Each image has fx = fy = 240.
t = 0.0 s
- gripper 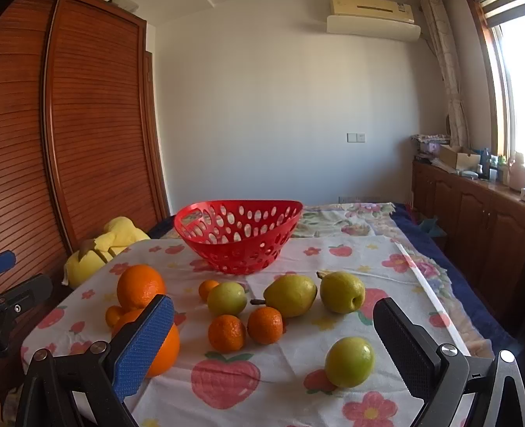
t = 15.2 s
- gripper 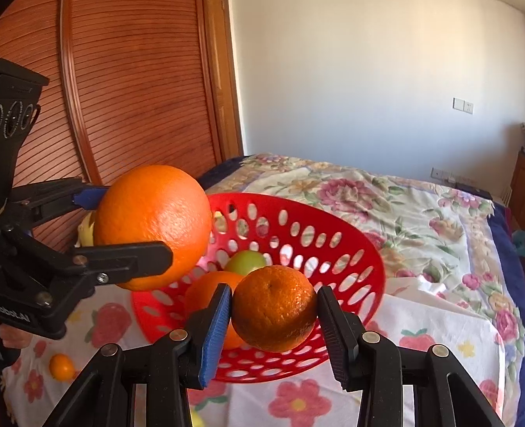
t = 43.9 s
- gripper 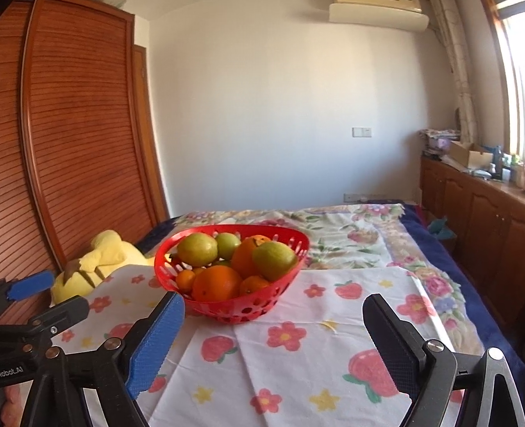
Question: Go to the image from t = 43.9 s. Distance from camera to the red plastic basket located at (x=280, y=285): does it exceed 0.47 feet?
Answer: yes

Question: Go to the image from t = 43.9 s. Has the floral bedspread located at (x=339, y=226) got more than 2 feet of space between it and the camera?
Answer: yes

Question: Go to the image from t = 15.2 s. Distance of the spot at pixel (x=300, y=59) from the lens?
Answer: approximately 5.5 feet

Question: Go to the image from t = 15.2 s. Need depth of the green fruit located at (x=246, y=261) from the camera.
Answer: approximately 0.9 feet

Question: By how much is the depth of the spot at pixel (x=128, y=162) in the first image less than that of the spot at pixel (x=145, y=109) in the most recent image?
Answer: 2.7 feet

